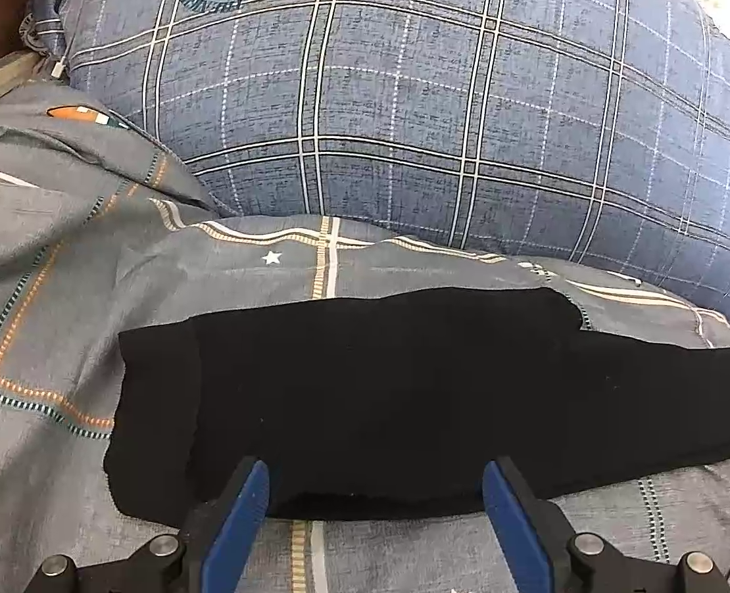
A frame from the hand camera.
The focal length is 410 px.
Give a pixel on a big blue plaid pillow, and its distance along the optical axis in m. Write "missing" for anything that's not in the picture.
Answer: x=445, y=99, 0.35 m
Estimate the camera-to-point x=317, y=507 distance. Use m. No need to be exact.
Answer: Roughly 0.18 m from the viewpoint.
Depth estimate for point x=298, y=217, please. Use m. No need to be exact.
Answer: I'd estimate 0.39 m.
